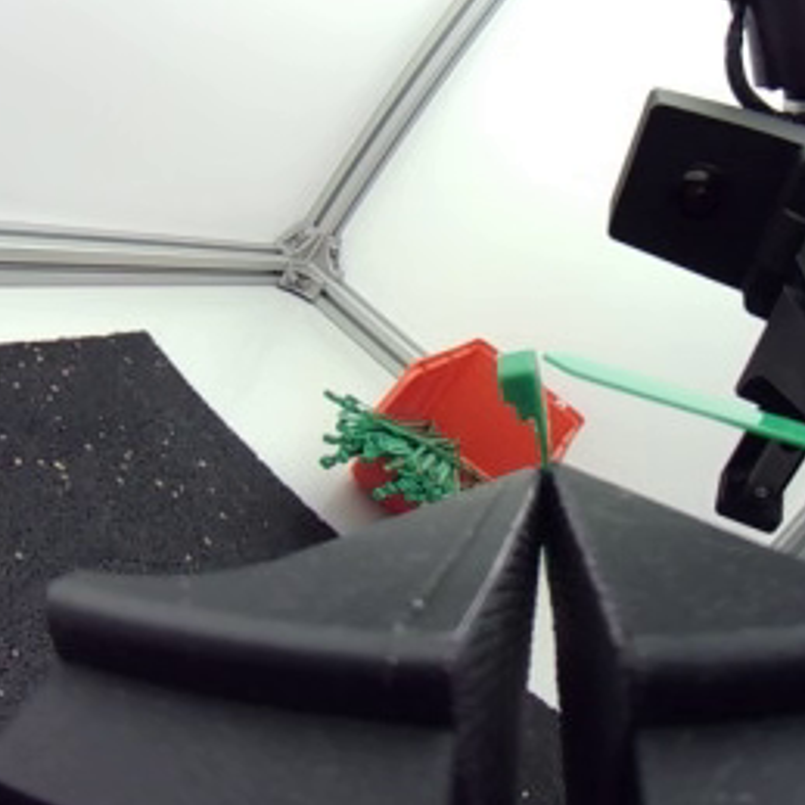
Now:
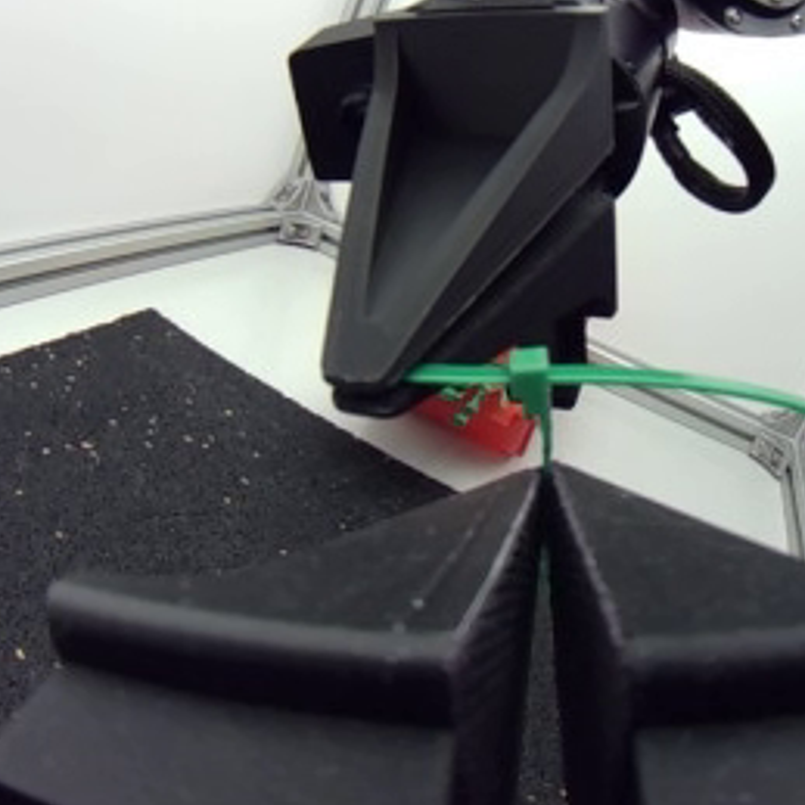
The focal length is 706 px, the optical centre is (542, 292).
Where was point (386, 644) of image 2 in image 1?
on the gripper
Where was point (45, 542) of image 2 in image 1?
[3, 559]
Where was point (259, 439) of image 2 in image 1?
[227, 500]
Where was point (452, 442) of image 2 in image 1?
hidden
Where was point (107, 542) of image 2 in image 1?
[65, 575]
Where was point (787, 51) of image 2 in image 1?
out of view
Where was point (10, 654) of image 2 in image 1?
out of view
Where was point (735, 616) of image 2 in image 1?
on the gripper
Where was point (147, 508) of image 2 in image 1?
[109, 548]
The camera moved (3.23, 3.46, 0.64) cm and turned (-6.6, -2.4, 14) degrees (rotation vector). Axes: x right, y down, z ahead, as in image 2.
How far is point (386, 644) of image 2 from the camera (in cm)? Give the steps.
Match in image 1: it moves with the camera, so can't triangulate
Estimated depth ~ 3.9 cm
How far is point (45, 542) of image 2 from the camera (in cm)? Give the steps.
Match in image 1: (3, 559)
Lens distortion: too large to triangulate
Estimated depth ~ 27.6 cm
